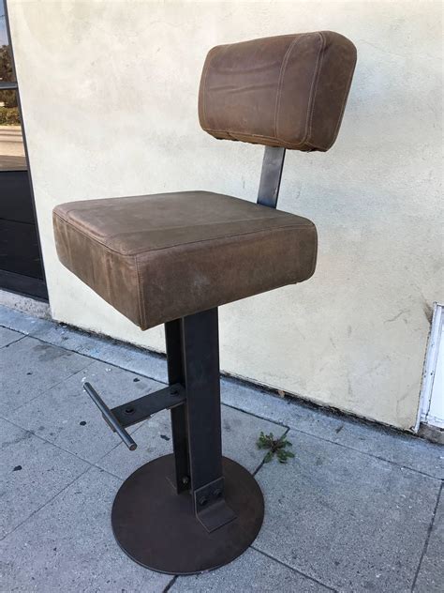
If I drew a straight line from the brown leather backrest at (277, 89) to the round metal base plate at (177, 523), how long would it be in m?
1.08 m
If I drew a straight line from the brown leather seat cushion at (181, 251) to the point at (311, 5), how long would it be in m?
0.93 m
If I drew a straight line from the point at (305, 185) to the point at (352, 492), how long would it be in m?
0.86 m
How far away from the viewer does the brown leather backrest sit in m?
1.68 m
